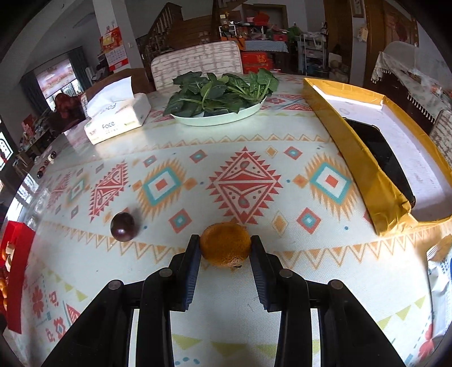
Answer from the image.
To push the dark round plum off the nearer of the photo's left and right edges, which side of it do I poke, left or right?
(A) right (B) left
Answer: A
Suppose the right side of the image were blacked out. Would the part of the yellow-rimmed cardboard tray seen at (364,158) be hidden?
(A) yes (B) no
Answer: A
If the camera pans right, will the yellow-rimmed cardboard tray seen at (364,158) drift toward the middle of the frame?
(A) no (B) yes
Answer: B
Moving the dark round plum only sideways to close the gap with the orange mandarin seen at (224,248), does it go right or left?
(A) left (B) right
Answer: B
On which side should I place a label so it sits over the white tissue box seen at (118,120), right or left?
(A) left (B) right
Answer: A
